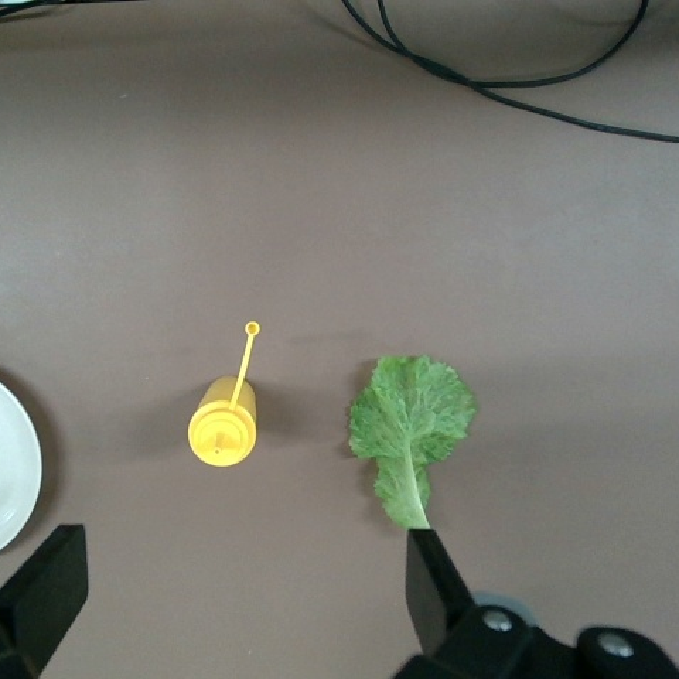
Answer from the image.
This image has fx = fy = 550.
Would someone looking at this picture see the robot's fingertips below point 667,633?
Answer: no
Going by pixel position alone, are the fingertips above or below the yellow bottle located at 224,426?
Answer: below
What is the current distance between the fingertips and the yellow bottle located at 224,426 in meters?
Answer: 0.212
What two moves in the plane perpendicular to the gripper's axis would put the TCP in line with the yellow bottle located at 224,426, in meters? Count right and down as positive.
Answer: [-0.031, 0.022]
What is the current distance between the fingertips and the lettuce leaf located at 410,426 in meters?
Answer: 0.370
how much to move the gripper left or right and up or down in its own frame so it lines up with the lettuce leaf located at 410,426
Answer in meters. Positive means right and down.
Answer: [0.129, 0.059]
